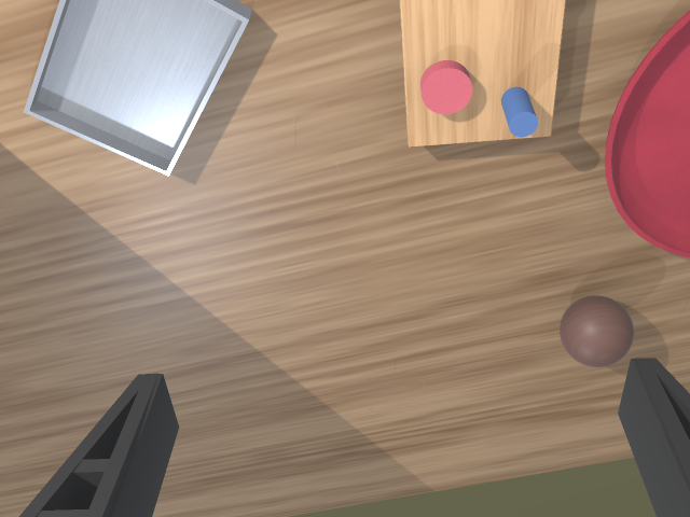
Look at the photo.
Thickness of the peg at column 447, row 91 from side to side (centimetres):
1.9 cm
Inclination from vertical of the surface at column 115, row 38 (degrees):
90°
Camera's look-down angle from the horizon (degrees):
48°
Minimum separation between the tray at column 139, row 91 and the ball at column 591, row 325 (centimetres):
20.2 cm
